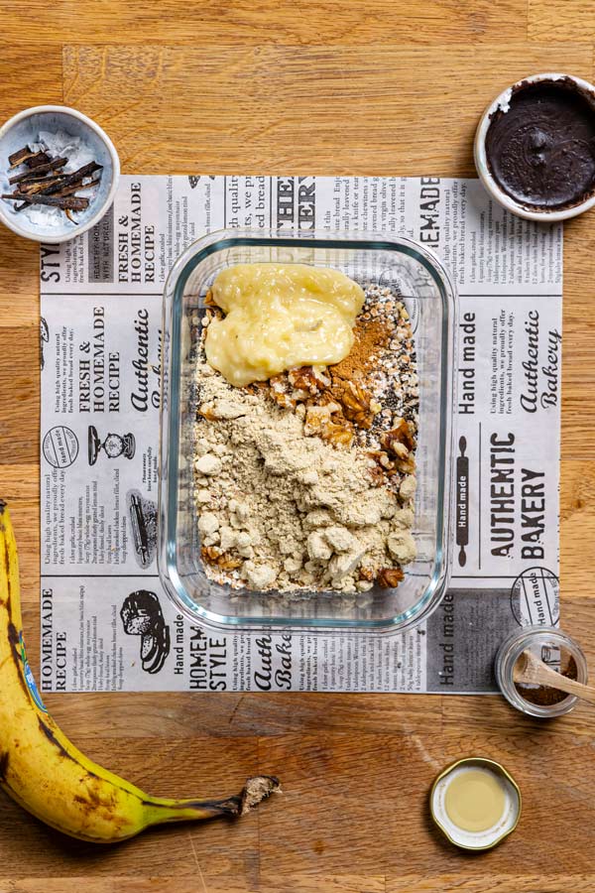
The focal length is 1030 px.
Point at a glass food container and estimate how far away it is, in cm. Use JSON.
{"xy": [431, 433], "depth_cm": 55.4}
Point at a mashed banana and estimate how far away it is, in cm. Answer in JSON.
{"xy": [280, 319], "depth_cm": 52.9}
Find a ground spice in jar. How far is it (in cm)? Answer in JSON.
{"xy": [546, 691], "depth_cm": 57.2}
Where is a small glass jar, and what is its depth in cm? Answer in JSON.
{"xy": [544, 652], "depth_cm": 58.0}
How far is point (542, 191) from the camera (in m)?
0.562
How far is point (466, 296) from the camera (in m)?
0.575
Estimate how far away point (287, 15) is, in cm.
56.5
